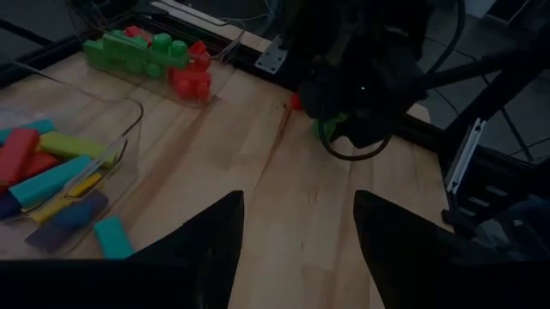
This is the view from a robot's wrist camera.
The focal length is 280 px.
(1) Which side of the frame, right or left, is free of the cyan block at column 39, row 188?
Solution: Right.
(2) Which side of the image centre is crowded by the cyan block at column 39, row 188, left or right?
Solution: Left.
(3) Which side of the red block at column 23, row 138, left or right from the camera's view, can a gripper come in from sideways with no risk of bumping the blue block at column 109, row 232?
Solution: Left.
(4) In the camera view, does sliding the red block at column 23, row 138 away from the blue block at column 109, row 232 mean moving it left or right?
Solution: Left.
